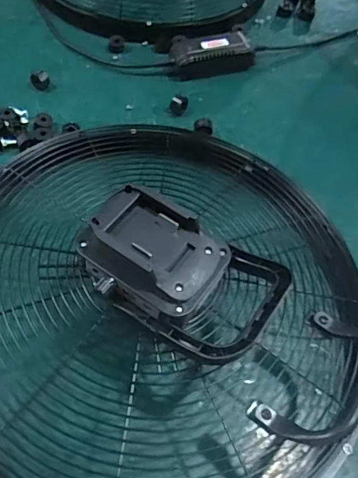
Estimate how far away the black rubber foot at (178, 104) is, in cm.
64.1
